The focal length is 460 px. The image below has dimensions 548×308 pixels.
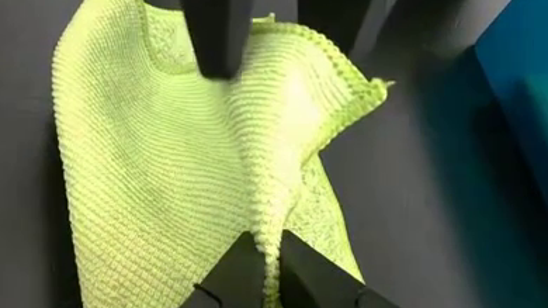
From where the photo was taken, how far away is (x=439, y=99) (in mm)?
323

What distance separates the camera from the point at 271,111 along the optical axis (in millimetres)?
123

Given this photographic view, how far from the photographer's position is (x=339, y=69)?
0.138 m

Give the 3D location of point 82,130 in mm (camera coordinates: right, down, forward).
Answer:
(-65, -8, 148)

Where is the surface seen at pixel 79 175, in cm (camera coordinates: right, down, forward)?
(-6.3, 0.7, 14.2)

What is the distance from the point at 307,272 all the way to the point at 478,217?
23.1 centimetres

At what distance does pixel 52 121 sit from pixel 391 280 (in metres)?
0.176

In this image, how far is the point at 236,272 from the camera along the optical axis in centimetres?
8.0

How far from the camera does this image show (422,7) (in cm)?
37.3

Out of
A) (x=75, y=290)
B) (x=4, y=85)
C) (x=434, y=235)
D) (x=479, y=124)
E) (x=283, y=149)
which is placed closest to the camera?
(x=283, y=149)

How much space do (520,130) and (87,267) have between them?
303mm

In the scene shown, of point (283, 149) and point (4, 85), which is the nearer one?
point (283, 149)

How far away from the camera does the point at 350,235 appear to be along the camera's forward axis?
0.759 ft

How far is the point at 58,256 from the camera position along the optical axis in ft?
0.530

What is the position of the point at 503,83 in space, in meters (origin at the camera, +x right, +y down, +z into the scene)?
(0.163, -0.050, 0.348)

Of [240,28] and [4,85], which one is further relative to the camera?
[4,85]

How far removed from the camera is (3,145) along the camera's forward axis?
0.172 meters

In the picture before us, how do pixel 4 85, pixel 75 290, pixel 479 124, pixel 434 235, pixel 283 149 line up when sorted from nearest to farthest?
1. pixel 283 149
2. pixel 75 290
3. pixel 4 85
4. pixel 434 235
5. pixel 479 124

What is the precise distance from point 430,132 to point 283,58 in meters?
0.195

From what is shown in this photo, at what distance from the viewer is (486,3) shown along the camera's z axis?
1.400 feet

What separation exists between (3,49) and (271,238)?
16.7 cm

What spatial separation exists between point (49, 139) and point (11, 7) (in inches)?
2.89

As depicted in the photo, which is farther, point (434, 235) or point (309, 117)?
point (434, 235)
